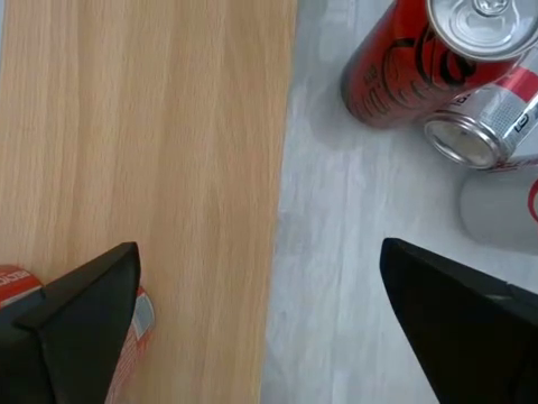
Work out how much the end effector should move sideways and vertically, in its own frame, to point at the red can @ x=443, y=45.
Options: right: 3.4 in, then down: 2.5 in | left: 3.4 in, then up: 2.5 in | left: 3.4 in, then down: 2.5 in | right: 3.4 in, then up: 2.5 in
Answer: right: 3.4 in, then up: 2.5 in
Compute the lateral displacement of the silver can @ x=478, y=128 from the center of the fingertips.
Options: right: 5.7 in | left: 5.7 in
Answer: right: 5.7 in
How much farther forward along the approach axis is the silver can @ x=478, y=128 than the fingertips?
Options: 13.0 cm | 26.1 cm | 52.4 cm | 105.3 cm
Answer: 13.0 cm
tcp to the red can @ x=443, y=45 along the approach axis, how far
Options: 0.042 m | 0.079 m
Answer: 0.079 m
